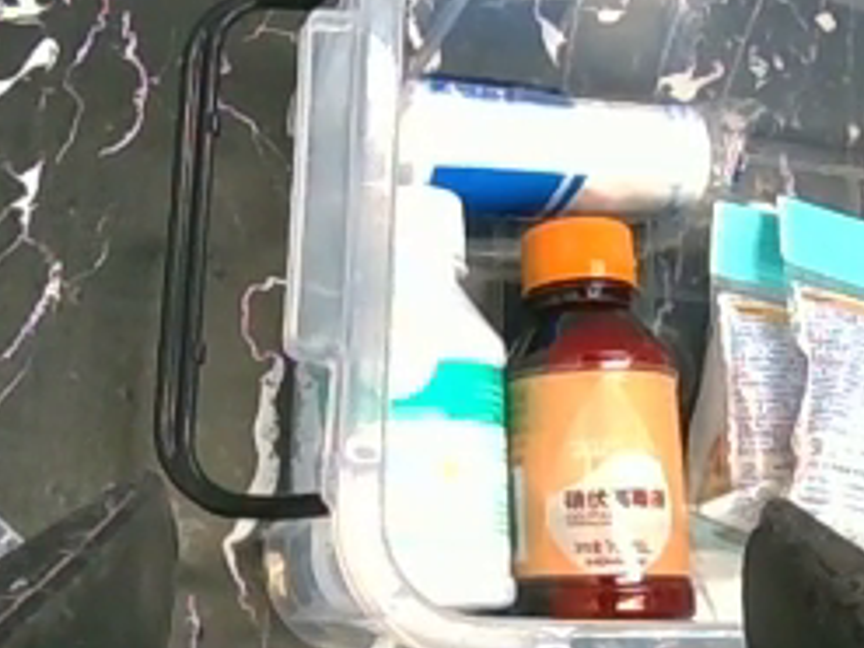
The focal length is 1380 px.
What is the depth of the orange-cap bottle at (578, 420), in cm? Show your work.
Physical size ≈ 3.9 cm
Opposite edges: (512, 423), (677, 416)
Size in pixels = √((677 − 512)² + (423 − 416)²) = 165 px
Depth = focal length × physical size ÷ size in pixels = 1380 × 3.9 ÷ 165 = 32.6 cm
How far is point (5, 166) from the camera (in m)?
0.34
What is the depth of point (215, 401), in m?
0.34
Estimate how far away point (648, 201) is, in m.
0.36
